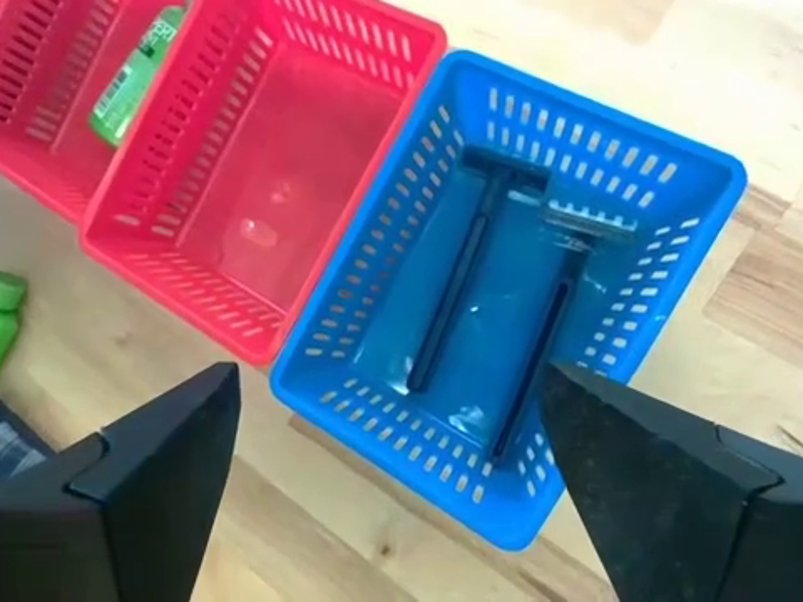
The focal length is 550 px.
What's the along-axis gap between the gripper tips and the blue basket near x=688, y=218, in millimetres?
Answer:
Close to 103 mm.
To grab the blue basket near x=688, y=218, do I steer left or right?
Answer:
I'd say right.
